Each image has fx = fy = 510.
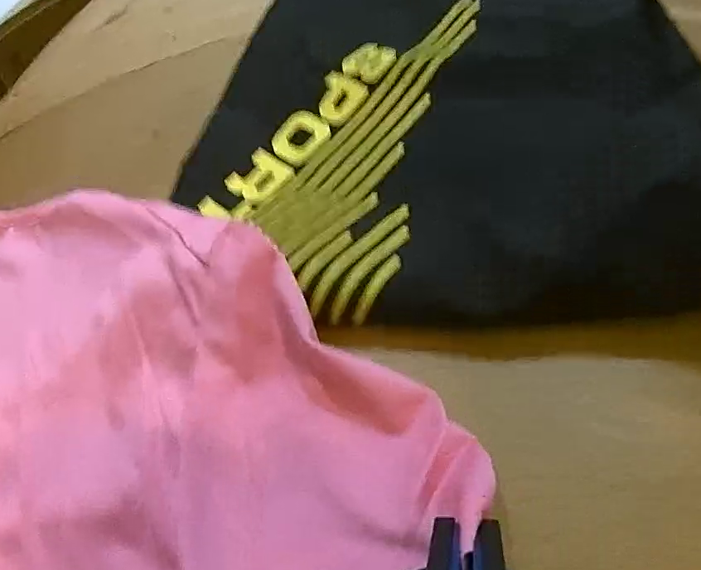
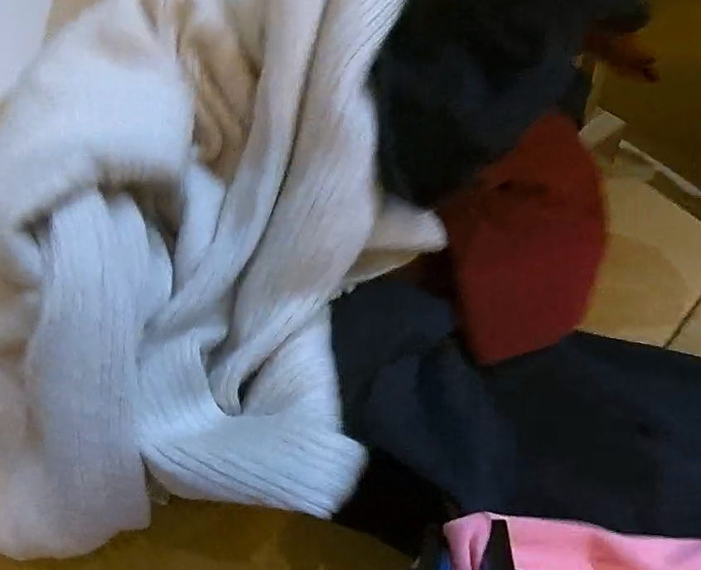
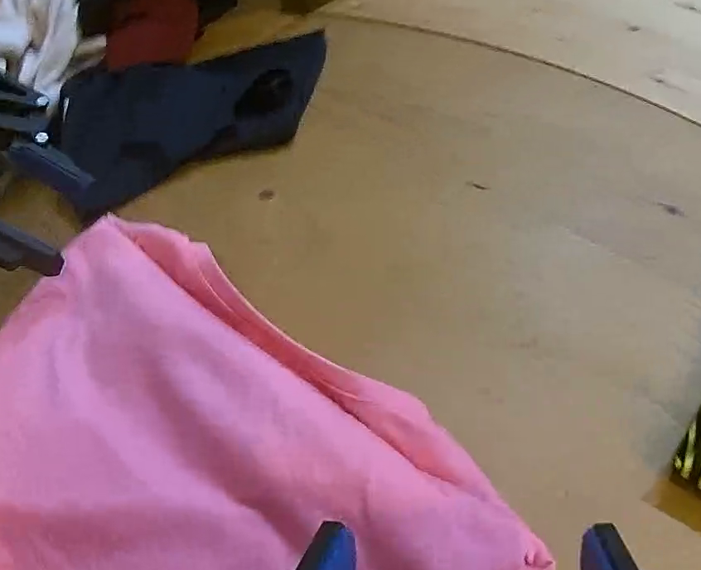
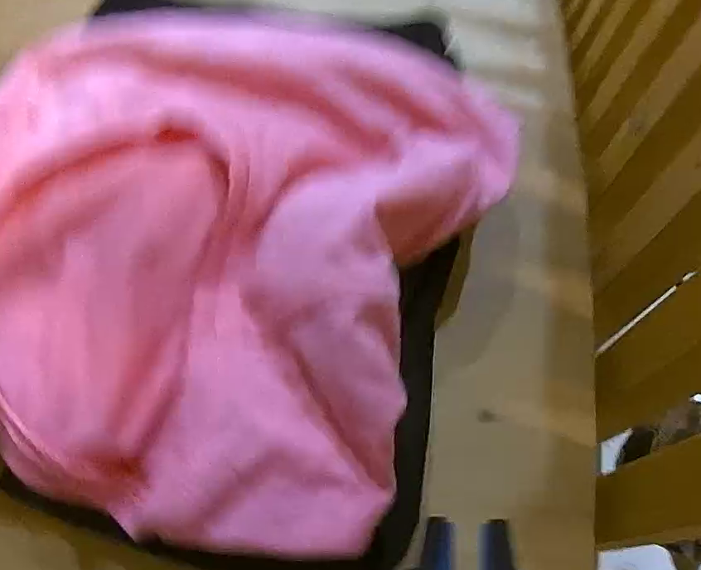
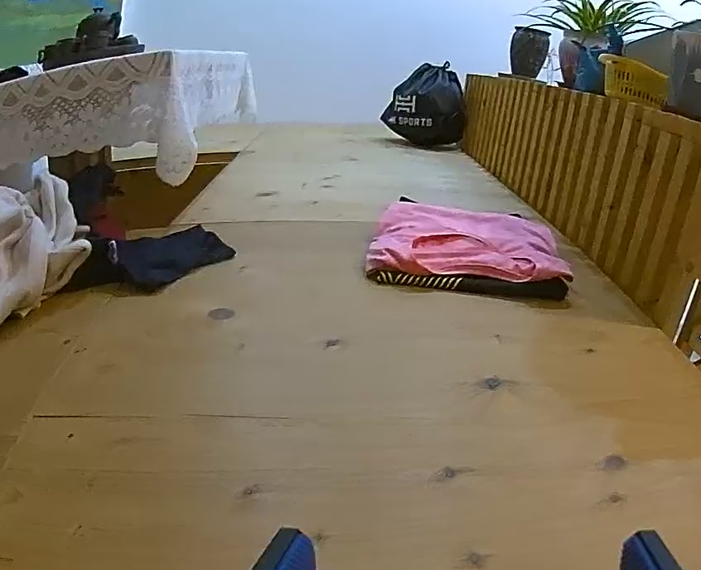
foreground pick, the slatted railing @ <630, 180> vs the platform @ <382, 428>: the platform
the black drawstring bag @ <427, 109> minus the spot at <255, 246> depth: 83.6 cm
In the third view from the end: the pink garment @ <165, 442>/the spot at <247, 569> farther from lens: the pink garment @ <165, 442>
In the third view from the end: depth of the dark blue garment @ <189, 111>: 29.4 cm
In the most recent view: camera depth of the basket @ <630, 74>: 77.6 cm
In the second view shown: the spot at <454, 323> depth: 17.9 cm
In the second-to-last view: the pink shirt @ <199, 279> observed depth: 14.6 cm
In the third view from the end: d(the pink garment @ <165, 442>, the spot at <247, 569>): 5.4 cm
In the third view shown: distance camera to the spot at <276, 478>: 14.7 cm
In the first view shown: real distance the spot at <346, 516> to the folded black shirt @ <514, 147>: 14.3 cm
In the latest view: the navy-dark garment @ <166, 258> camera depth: 65.8 cm
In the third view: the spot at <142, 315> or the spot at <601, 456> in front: the spot at <601, 456>
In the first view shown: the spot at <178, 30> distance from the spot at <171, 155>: 20.4 cm
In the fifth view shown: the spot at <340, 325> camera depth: 53.7 cm
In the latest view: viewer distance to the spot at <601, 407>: 41.7 cm
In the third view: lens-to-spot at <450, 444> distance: 14.4 cm
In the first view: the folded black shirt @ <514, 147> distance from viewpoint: 18.3 cm
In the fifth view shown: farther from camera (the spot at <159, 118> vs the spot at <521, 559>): the spot at <159, 118>
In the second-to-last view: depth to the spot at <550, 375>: 17.7 cm
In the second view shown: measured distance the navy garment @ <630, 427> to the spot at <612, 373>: 2.4 cm
